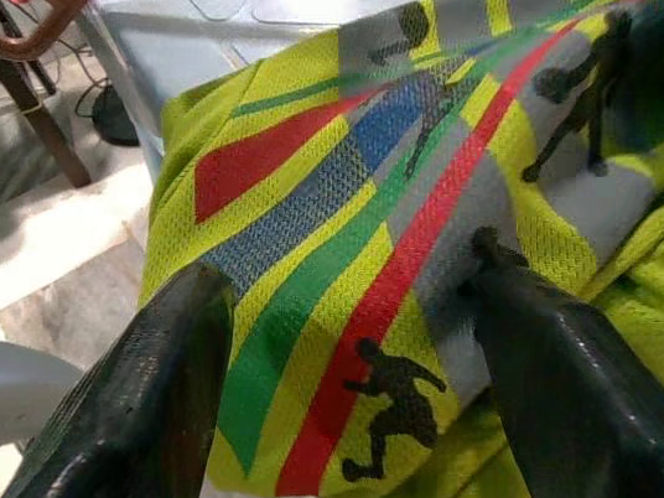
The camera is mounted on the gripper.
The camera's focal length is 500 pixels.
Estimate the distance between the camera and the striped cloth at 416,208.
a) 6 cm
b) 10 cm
b)
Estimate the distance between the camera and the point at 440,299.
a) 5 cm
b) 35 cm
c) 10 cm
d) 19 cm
c)
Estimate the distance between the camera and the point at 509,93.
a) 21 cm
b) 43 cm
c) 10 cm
c)
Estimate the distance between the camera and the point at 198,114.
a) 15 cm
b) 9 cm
a)
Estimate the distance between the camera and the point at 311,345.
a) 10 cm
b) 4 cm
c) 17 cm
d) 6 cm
a)
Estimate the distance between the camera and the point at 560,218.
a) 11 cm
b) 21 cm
a)
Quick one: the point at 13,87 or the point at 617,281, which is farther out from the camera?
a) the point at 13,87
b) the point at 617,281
a)
